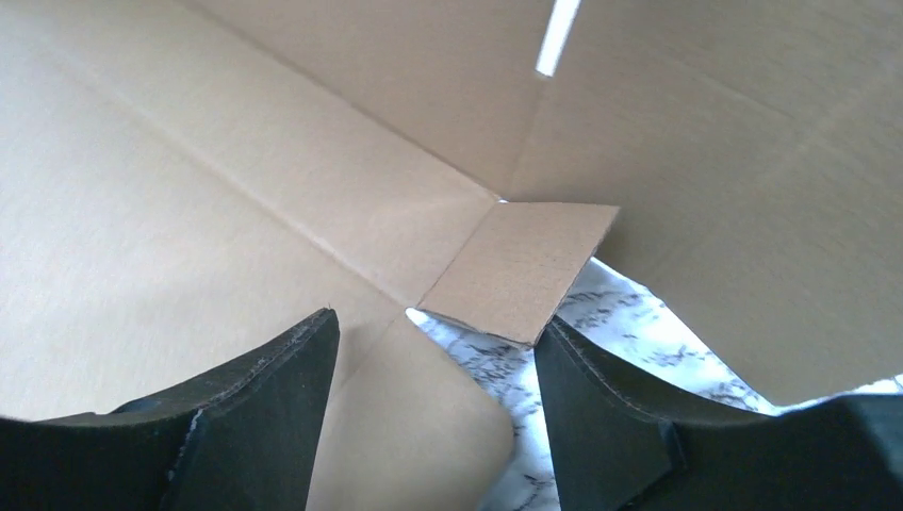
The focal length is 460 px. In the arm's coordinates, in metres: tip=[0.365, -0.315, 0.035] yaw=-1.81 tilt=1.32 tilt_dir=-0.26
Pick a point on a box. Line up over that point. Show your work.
Box: pixel (267, 153)
Where the gripper would land: (431, 337)
Gap right in the picture ≈ -0.071 m
Gap up in the picture ≈ 0.079 m
Picture right, in the arm's axes = (cos(yaw), sin(yaw)) = (cos(-1.81), sin(-1.81)) = (-0.237, -0.972)
Picture up, in the arm's axes = (-sin(yaw), cos(yaw)) = (0.972, -0.237)
Move = gap right × picture right + gap up × picture up = -0.071 × (-0.237, -0.972) + 0.079 × (0.972, -0.237) = (0.094, 0.050) m
New position = tip + move = (0.365, -0.315) + (0.094, 0.050) = (0.459, -0.265) m
Length of the move = √(0.094² + 0.050²) = 0.106 m
Lined up before the move (within 0.02 m)? 0.106 ≥ 0.02, so no
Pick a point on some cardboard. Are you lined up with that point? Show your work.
Cardboard: pixel (217, 202)
Where the gripper would land: (431, 337)
Gap right in the picture ≈ -0.087 m
Gap up in the picture ≈ 0.054 m
Picture right, in the arm's axes = (cos(yaw), sin(yaw)) = (cos(-1.81), sin(-1.81)) = (-0.237, -0.972)
Picture up, in the arm's axes = (-sin(yaw), cos(yaw)) = (0.972, -0.237)
Move = gap right × picture right + gap up × picture up = -0.087 × (-0.237, -0.972) + 0.054 × (0.972, -0.237) = (0.073, 0.072) m
New position = tip + move = (0.365, -0.315) + (0.073, 0.072) = (0.438, -0.243) m
Length of the move = √(0.073² + 0.072²) = 0.103 m
Lined up (within 0.02 m)? 0.103 ≥ 0.02, so no
